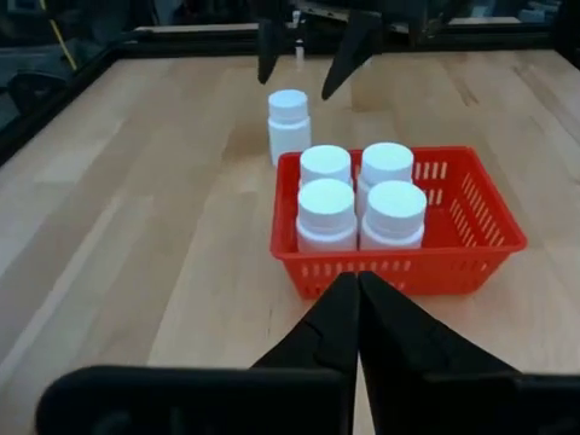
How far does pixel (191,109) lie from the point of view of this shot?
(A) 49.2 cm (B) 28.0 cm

(A)

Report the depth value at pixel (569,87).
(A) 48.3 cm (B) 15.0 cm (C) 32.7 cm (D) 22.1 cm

(A)

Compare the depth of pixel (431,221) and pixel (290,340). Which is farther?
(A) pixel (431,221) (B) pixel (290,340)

(A)

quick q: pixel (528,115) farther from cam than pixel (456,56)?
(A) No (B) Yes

(A)

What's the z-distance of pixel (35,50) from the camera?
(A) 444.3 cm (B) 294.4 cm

(B)

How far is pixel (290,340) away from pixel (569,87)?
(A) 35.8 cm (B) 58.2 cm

(B)

